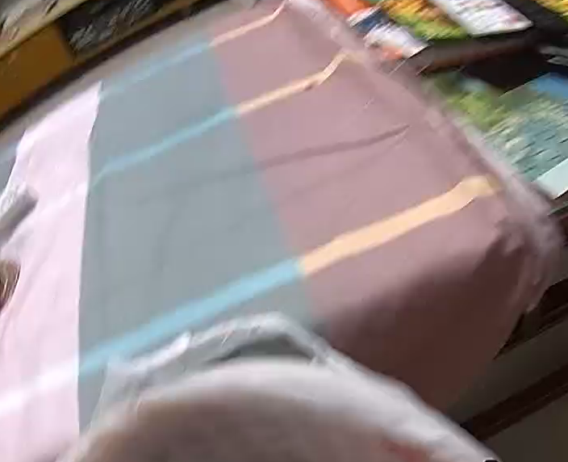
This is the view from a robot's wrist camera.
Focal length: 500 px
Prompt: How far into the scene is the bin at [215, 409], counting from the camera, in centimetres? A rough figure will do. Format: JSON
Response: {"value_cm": 24}

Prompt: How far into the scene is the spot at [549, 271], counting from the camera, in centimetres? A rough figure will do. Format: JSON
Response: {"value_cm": 27}

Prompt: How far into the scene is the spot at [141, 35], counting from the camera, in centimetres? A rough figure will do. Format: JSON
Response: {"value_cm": 232}

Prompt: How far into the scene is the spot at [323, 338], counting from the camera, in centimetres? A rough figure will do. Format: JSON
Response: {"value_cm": 26}

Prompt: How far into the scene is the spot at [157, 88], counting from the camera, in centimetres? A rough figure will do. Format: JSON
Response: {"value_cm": 55}

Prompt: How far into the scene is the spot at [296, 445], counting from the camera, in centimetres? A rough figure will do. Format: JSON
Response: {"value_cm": 26}

